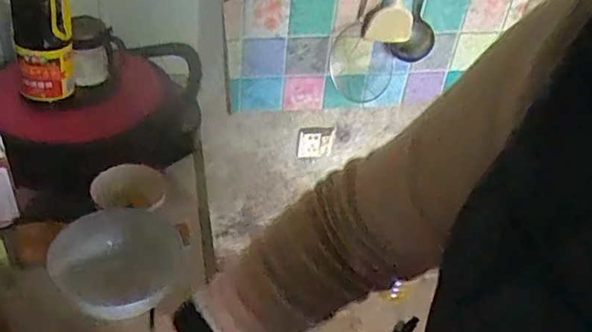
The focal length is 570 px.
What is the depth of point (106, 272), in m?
0.710
